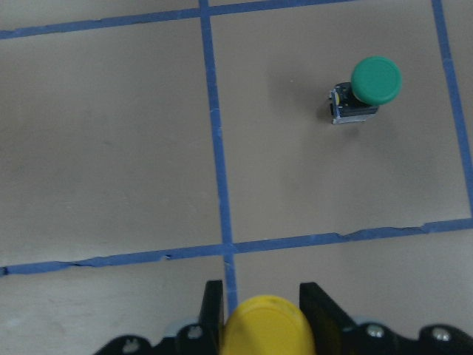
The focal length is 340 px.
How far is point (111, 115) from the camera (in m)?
0.338
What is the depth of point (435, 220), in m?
0.321
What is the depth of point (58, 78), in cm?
34.4
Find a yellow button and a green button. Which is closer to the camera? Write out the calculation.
Yellow button: at (267, 325), depth ~ 13.6 cm
Green button: at (377, 79), depth ~ 25.7 cm
Compare the depths: 13.6 < 25.7
Closer: yellow button
